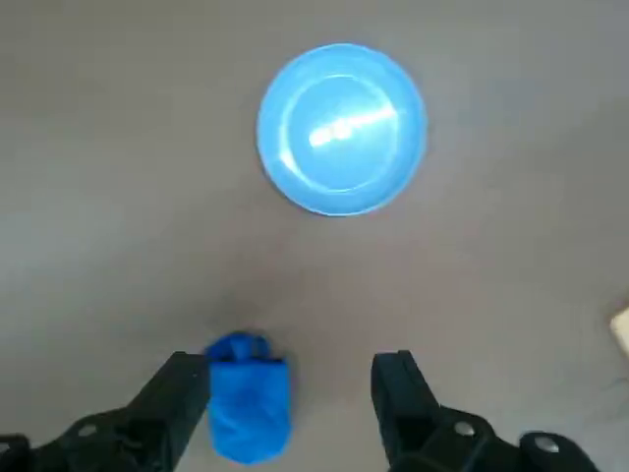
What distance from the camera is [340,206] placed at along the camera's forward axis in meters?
0.477

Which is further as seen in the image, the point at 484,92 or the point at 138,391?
the point at 138,391

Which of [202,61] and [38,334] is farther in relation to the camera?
[38,334]

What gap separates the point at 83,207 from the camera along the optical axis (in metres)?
0.479

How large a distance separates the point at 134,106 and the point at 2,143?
0.168m

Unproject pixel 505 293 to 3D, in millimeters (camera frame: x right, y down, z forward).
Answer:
(261, 74, 525)

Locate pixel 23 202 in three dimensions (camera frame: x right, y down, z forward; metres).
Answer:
(-0.371, -0.048, 0.474)

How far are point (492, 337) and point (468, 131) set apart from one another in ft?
0.947

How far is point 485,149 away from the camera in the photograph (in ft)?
1.592

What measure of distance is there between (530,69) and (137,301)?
0.586 meters

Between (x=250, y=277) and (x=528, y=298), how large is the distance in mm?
386

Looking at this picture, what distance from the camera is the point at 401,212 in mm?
496

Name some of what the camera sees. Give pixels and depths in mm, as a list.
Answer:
- cloth [246, 398]: 486 mm
- plate [341, 128]: 469 mm

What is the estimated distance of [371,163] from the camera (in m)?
0.478

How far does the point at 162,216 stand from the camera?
19.08 inches

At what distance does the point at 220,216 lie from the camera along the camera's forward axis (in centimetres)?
48.8

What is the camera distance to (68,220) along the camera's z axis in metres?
0.481
